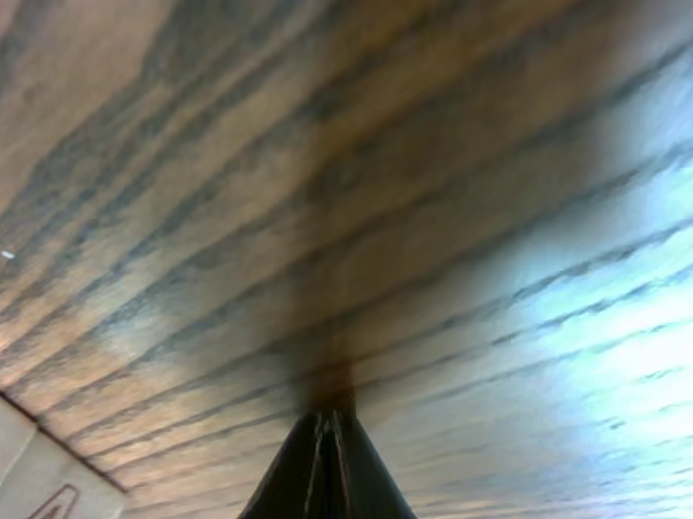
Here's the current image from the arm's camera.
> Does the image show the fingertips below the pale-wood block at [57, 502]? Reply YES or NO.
NO.
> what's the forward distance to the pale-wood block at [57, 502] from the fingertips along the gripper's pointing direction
0.008 m more.
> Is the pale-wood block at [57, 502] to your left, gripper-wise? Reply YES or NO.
YES
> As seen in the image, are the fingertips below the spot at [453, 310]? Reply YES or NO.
YES.
